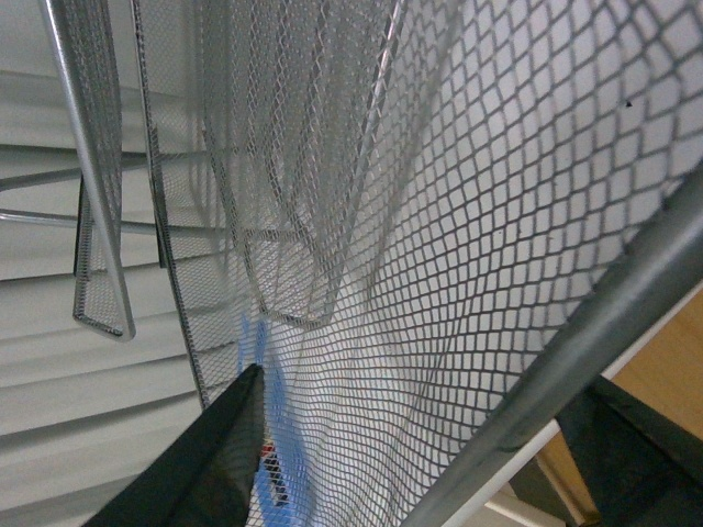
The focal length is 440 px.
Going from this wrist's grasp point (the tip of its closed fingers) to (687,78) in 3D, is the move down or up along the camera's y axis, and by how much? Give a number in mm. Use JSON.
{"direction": "up", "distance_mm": 67}

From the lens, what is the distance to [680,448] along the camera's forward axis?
6.9cm

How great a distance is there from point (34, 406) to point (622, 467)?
88.4 centimetres

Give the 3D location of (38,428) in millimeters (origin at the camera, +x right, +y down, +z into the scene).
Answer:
(-548, 280, 758)

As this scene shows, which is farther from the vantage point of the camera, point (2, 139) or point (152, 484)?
point (2, 139)

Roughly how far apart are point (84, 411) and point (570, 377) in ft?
2.956

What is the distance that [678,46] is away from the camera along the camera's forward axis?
0.350 feet

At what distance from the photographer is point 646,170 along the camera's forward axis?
4.29 inches

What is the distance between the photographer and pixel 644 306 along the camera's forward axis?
0.072 m

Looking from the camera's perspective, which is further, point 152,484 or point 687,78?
point 687,78

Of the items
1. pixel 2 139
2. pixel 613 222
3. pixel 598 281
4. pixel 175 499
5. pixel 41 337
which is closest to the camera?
pixel 175 499

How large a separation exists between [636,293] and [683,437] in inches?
0.99

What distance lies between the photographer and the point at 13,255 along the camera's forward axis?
0.508 meters

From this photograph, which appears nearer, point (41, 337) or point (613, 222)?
point (613, 222)

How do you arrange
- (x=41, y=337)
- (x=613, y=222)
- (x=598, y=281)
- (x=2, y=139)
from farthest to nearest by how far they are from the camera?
1. (x=41, y=337)
2. (x=2, y=139)
3. (x=613, y=222)
4. (x=598, y=281)

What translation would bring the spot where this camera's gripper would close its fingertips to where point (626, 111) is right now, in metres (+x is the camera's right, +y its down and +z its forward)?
(0.064, -0.064, 0.013)

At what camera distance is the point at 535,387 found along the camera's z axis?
0.287 feet

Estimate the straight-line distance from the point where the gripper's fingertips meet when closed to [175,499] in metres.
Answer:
0.052

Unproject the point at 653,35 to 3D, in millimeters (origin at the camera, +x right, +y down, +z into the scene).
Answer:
(80, -62, 115)

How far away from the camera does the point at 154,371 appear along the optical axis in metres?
0.792

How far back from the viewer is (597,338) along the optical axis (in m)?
0.078

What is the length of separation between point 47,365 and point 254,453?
2.434ft

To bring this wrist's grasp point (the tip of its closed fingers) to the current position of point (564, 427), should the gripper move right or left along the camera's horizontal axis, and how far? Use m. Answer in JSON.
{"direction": "right", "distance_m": 0.037}

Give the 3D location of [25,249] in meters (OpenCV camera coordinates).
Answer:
(-0.384, -0.023, 0.510)

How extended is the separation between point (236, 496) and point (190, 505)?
1.9cm

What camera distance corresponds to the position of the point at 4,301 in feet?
1.776

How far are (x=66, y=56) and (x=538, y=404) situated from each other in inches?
6.81
